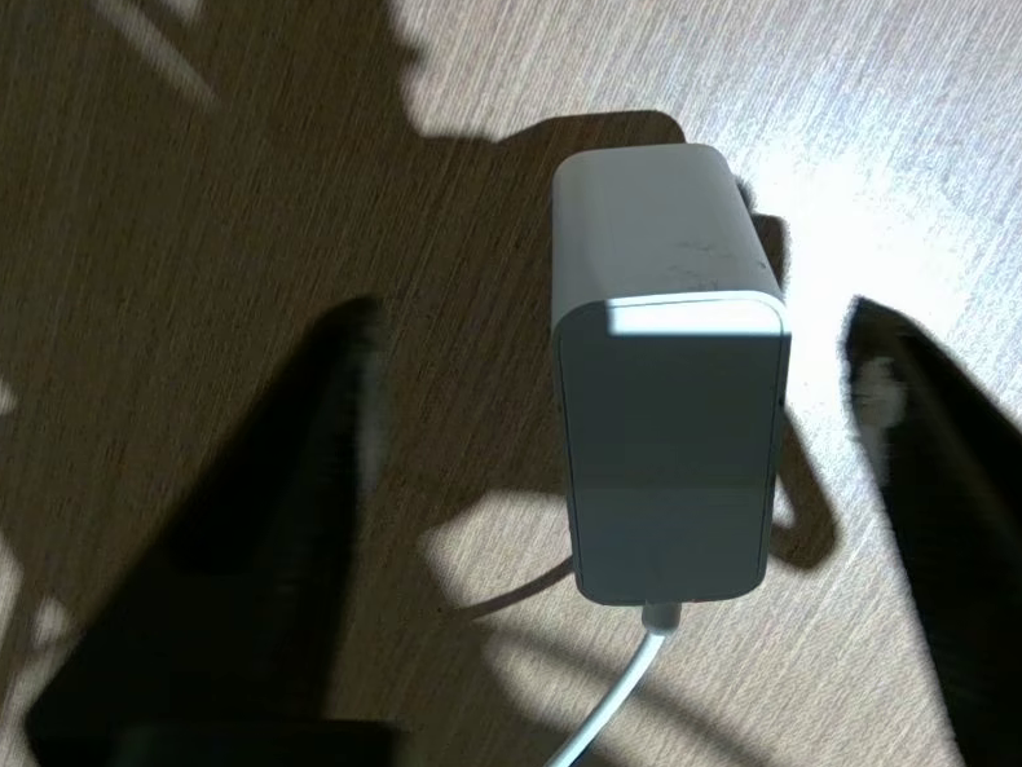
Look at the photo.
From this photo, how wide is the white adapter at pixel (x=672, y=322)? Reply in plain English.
Maybe 27 mm.
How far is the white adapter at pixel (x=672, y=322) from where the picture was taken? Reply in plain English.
94 mm from the camera.
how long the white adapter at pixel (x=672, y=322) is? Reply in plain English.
It measures roughly 64 mm.
